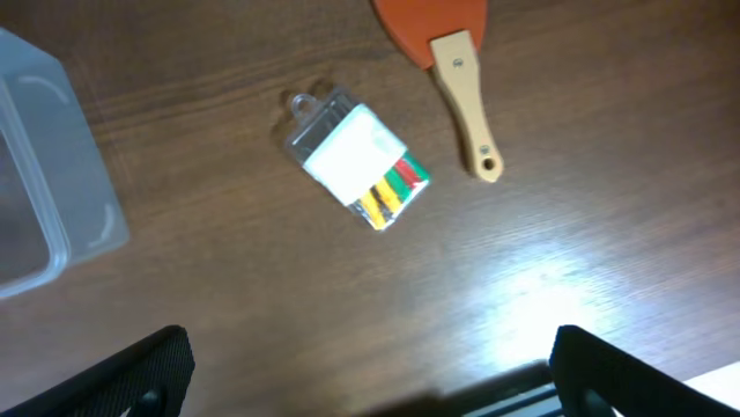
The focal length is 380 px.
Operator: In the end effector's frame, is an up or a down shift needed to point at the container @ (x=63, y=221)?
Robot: Down.
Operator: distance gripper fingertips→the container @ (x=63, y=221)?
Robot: 23.5 cm.
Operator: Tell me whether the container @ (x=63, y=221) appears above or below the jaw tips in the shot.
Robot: Above.
